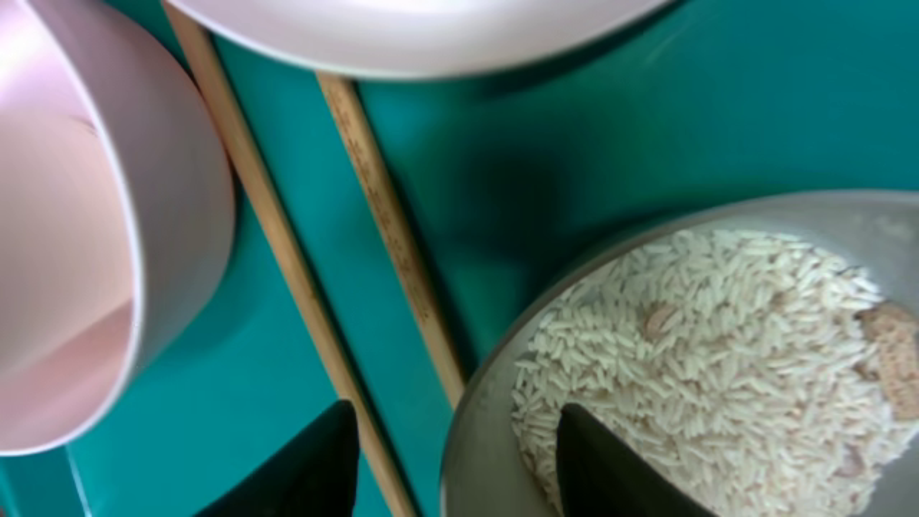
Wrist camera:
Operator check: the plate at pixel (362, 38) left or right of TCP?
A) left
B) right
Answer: A) left
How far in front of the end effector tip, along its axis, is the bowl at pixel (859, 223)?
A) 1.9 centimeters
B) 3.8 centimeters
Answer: A) 1.9 centimeters
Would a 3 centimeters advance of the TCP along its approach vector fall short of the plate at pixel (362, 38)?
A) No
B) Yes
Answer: B) Yes
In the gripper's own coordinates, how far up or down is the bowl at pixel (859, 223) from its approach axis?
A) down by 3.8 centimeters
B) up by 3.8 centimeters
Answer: B) up by 3.8 centimeters
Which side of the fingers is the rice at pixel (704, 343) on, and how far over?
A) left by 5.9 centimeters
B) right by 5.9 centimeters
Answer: B) right by 5.9 centimeters
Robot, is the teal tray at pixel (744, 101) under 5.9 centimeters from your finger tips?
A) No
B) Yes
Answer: A) No
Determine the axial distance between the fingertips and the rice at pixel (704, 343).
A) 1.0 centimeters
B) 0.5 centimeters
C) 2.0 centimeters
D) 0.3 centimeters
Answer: C) 2.0 centimeters
